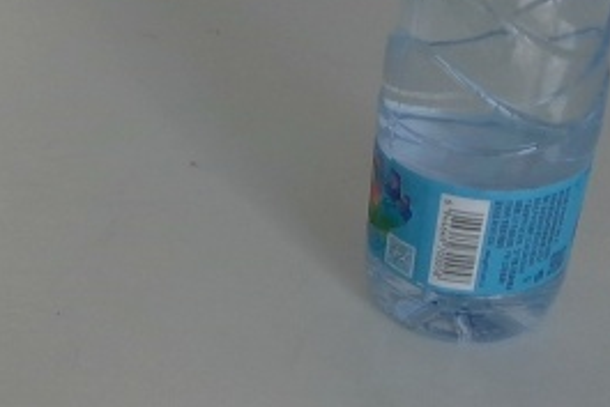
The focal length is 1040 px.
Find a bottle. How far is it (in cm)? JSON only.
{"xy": [491, 111], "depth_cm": 29.3}
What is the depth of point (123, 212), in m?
0.41
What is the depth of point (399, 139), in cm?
31.2
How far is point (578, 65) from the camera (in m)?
0.29
